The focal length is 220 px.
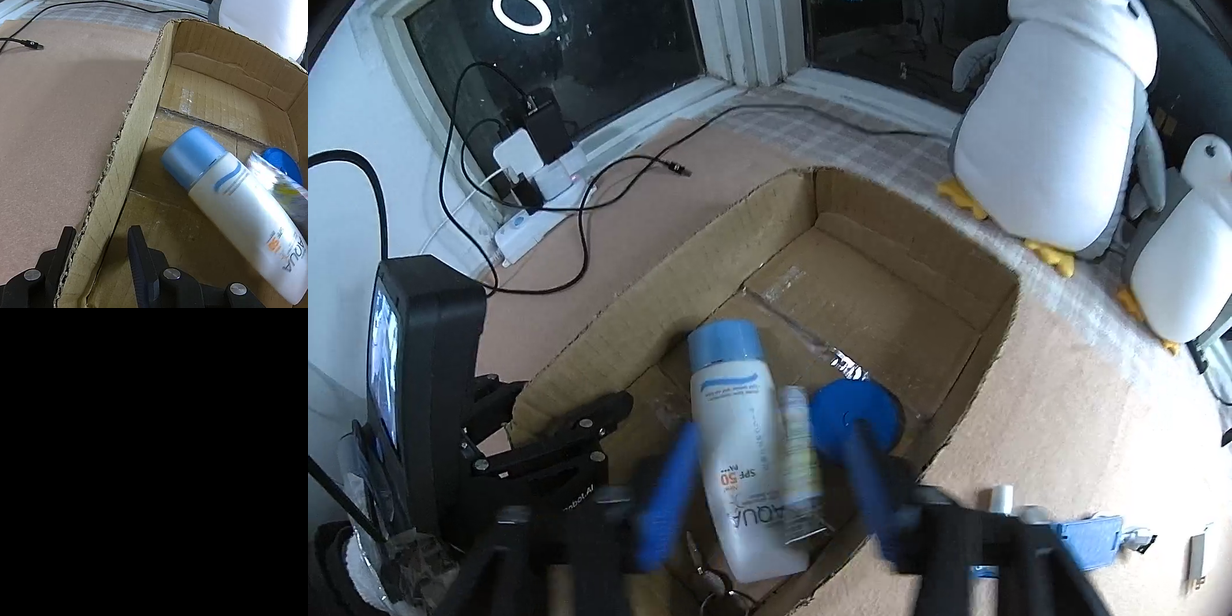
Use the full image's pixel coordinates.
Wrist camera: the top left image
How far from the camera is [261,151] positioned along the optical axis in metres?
0.189

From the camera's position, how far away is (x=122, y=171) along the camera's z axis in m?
0.110

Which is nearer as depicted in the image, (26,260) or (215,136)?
(26,260)

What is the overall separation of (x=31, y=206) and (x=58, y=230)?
25 millimetres

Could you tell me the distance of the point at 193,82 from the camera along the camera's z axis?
22.1cm

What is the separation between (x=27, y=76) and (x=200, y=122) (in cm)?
18.1

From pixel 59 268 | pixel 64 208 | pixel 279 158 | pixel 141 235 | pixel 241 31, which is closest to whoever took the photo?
pixel 59 268

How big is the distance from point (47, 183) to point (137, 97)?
8.7 cm

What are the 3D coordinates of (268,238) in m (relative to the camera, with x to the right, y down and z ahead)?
(0.072, 0.047, 0.115)

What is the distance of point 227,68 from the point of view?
0.745 ft

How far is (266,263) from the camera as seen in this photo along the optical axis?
0.112 metres

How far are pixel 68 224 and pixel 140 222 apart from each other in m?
0.046

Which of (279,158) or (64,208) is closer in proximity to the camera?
(64,208)

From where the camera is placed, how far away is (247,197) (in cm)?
12.5

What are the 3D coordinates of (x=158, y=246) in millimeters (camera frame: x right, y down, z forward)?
(5, 56, 127)

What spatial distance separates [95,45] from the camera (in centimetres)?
24.5

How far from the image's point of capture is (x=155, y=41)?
0.891ft
